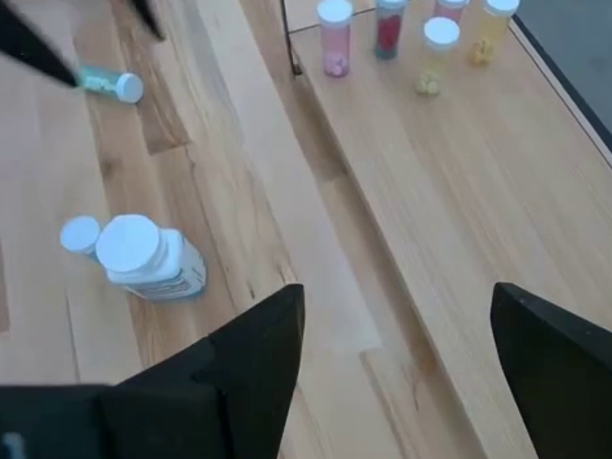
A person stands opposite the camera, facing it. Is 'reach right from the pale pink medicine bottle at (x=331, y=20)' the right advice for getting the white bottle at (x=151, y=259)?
yes
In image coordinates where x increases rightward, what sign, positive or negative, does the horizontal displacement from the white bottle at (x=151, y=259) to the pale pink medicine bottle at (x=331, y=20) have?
positive
